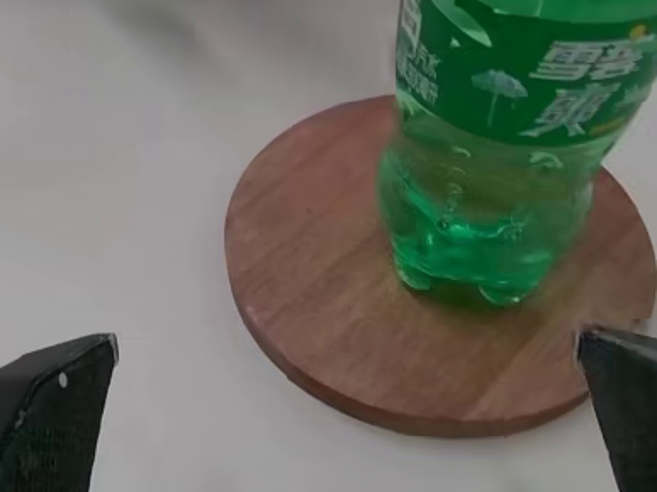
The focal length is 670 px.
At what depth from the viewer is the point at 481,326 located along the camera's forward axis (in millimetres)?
205

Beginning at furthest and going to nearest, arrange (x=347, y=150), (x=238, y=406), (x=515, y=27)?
(x=347, y=150) > (x=238, y=406) > (x=515, y=27)

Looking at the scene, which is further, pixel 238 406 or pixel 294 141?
pixel 294 141

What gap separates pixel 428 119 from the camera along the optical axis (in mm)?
158

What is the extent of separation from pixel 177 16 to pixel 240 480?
0.224 m

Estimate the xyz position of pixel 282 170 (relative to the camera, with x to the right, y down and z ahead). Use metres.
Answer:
(-0.017, -0.027, 0.243)

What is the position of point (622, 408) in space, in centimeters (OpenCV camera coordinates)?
(3.9, 2.2, 9.1)

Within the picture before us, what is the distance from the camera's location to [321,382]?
0.191 meters

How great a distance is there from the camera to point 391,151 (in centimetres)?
19.3

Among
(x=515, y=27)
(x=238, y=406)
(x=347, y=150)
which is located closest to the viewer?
(x=515, y=27)

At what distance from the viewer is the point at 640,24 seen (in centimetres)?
12.8

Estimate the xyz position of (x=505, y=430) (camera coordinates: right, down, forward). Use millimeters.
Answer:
(50, 52, 190)

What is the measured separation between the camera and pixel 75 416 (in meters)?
0.081

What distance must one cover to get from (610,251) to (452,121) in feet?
0.338

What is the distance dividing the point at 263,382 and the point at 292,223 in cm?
5.7

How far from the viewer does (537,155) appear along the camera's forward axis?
153mm

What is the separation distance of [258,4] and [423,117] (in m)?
0.192

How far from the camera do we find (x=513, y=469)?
18.5cm

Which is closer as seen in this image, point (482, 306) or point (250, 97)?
point (482, 306)

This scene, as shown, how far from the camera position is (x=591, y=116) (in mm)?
143

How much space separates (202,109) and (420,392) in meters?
0.151

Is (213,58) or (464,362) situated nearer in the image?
(464,362)

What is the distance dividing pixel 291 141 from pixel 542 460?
0.457ft
